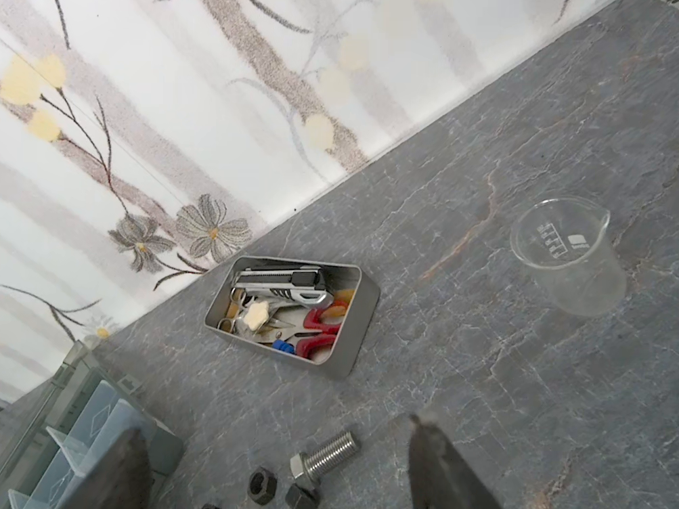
Input: Sideways, where's the black nut at 261,487 compared to the fingertips?
Output: 0.4 inches to the left, roughly.
Input: Approach-axis distance from fingertips to the black nut at 261,487, please.
Output: 6.5 inches.
Input: Identify whether the metal tin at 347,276 is left or right of the gripper in the image.
Output: Hmm, right.
Input: distance from camera to the metal tin?
Output: It's roughly 16.9 inches from the lens.
Input: How far is the black nut at 261,487 displaced vertically from the end effector's aim, in the end effector frame?
Output: Looks like 10.8 inches down.
